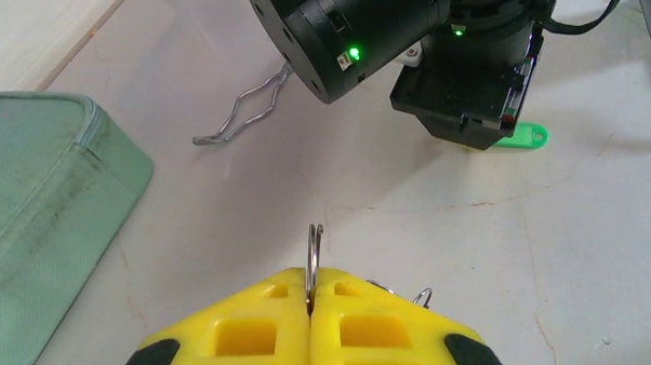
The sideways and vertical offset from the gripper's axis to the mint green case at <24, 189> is 21.4 centimetres left and 10.2 centimetres down.
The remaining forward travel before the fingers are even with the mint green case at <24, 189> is 19.6 centimetres.
